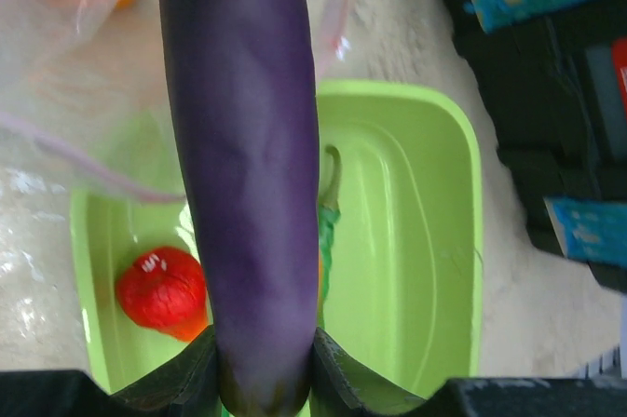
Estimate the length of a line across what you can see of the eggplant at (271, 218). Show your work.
Physical size ≈ 3.1 cm
Edge pixels: (194, 225), (316, 214)
Size in the image = √((316 − 194)² + (225 − 214)²) = 122 px
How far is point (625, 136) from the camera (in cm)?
27.5
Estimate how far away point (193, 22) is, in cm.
8.9
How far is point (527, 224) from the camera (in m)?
0.437
